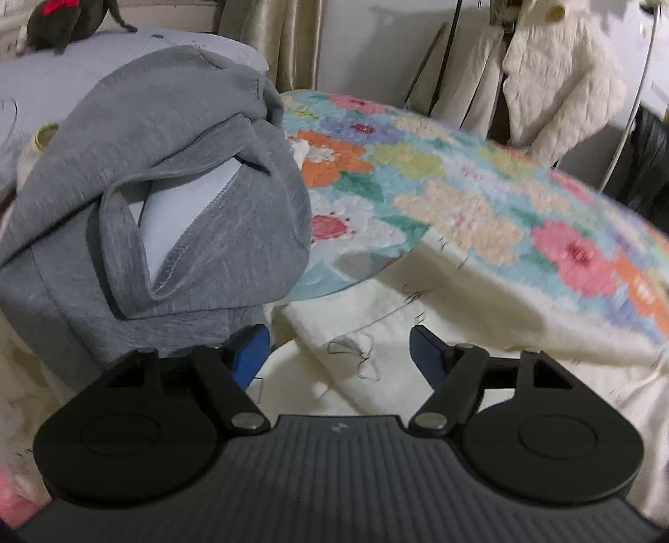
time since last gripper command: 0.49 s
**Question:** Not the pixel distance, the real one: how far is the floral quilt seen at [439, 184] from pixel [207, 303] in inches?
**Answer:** About 14.0 inches.

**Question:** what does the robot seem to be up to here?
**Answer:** it looks like it's handling or tidying up clothes and fabric on a bed.

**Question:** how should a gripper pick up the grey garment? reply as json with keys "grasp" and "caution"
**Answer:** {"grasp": "pinch a raised fold of the fabric and lift slowly", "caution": "avoid snagging the cloth around it"}

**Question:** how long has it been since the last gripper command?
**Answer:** 0.49 s

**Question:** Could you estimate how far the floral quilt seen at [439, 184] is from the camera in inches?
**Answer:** About 15.5 inches.

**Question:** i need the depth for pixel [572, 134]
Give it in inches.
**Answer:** About 27.2 inches.

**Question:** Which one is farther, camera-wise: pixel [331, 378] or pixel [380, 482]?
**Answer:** Pixel [331, 378].

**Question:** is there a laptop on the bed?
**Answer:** no, none in view

